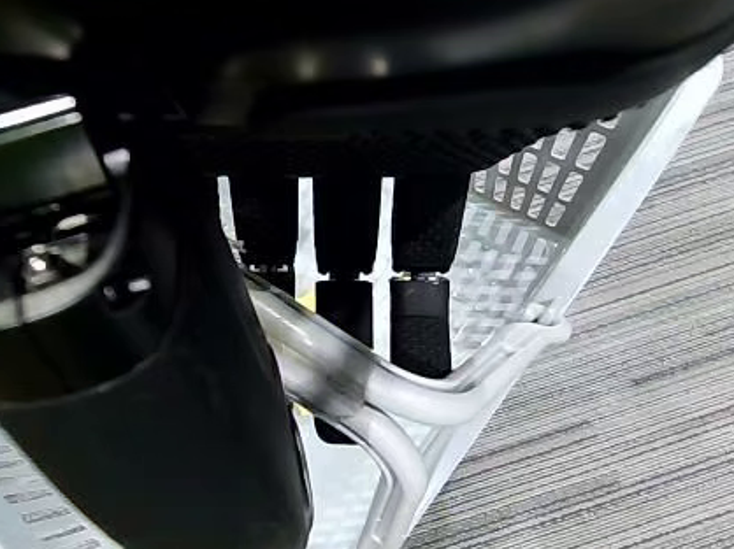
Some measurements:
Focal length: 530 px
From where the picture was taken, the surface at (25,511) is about 27 cm away.
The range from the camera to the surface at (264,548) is 9 cm.
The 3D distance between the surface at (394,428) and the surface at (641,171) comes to 21 cm.
